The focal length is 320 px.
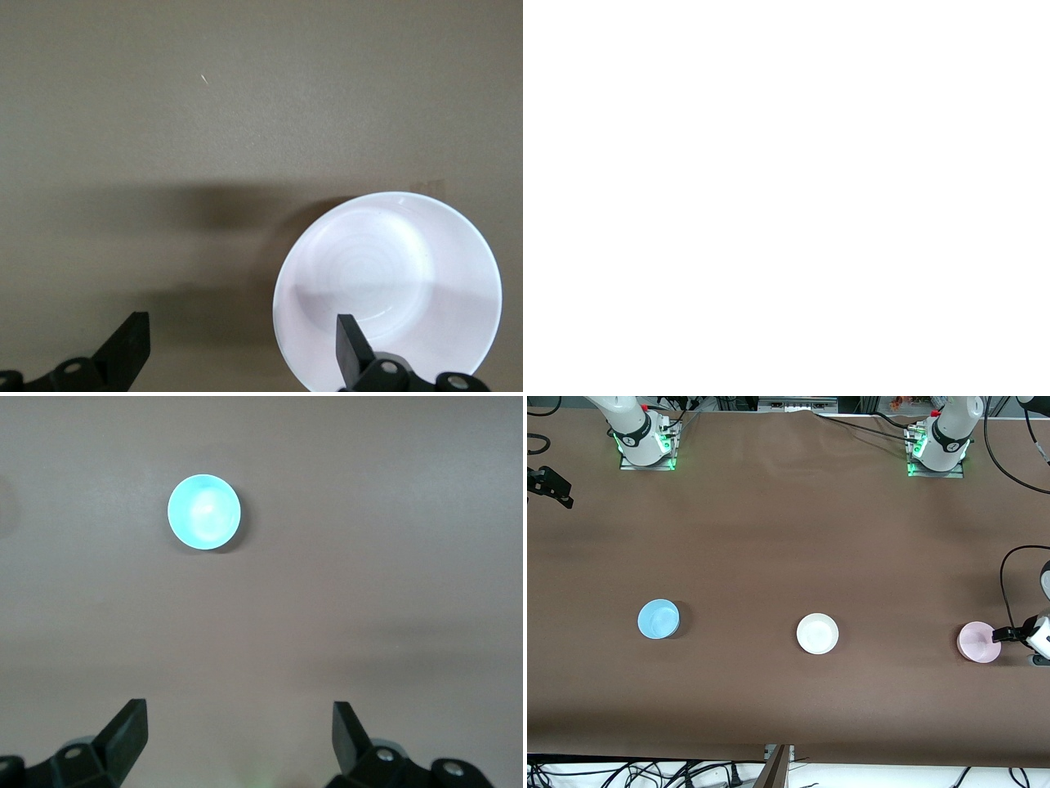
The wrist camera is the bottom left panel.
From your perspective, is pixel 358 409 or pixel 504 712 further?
pixel 504 712

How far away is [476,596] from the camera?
0.556 metres

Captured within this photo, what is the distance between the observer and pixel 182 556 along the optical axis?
566mm

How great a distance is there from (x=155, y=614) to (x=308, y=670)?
0.301 meters

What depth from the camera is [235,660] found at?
0.590 meters

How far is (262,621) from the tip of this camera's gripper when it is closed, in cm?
41.3

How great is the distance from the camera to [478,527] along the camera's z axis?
53.9 centimetres

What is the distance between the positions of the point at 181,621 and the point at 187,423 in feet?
1.132

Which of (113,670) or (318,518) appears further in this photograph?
(113,670)

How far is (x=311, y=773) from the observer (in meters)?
0.619

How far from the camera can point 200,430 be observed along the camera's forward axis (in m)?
0.532

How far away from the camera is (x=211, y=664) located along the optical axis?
59.3 cm

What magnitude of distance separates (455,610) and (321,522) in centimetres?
28.7

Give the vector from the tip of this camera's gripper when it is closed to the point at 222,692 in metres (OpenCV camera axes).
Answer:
(-0.068, 0.128, 0.437)

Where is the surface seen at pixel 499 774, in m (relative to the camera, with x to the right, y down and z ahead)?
(0.451, 0.348, 0.602)

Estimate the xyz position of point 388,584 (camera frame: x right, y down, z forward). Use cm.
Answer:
(22.0, -1.5, 55.9)

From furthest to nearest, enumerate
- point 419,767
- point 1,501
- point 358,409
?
1. point 1,501
2. point 358,409
3. point 419,767

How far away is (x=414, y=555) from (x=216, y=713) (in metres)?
0.466

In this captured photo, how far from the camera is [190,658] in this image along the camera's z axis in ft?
1.944

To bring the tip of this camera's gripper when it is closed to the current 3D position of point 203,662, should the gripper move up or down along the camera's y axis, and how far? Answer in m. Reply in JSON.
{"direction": "down", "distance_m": 0.070}

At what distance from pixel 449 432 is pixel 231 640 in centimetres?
51.4

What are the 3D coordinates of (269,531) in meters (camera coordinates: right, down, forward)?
(0.010, -0.107, 0.553)

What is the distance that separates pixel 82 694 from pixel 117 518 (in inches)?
13.74

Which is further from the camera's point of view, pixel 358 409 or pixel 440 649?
pixel 440 649

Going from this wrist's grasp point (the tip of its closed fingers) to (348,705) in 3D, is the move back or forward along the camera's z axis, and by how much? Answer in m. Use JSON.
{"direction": "back", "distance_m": 0.023}

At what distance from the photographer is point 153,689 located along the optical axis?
605mm

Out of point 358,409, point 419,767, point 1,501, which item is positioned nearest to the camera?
point 419,767
